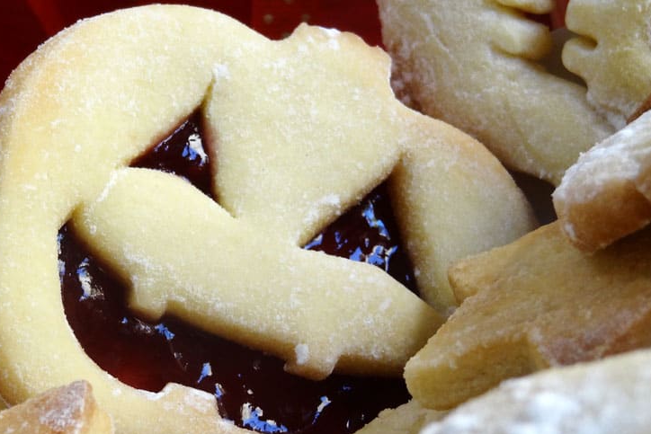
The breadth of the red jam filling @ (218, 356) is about 4 cm.
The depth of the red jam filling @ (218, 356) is 14 cm.
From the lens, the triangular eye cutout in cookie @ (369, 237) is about 15 cm away.
